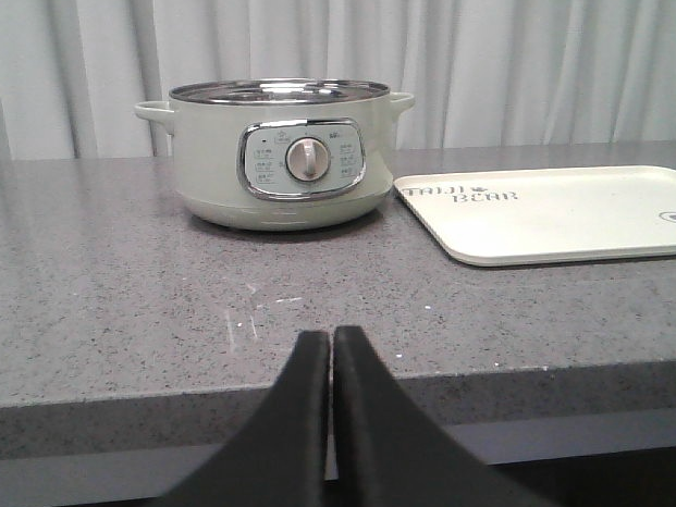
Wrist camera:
> Depth ordering question: the spot at column 556, row 279 in front of the spot at column 398, row 353 relative to the camera?
No.
> Check which of the spot at column 482, row 357 and the spot at column 523, row 86 is farther from the camera.
The spot at column 523, row 86.
> What's the distance to the spot at column 352, row 345 from the camera position?
10.8 cm.
> From the camera's point of view, which is nearer: the spot at column 461, row 360 or the spot at column 17, row 138?
The spot at column 461, row 360.
